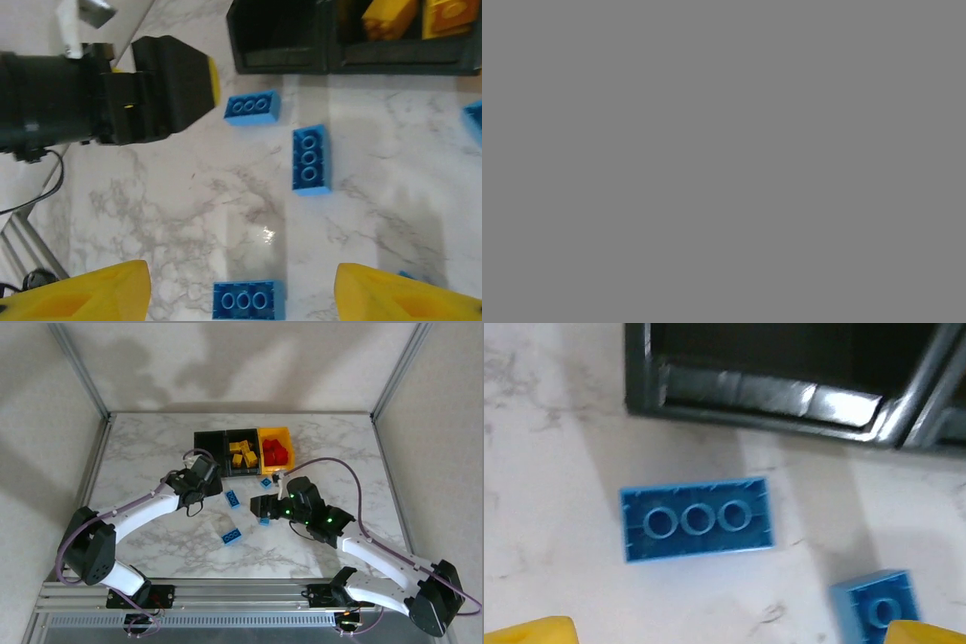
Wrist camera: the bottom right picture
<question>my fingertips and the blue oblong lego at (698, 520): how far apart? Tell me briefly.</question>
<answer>From the fingertips, the distance to the blue oblong lego at (698, 520) comes to 3.4 inches.</answer>
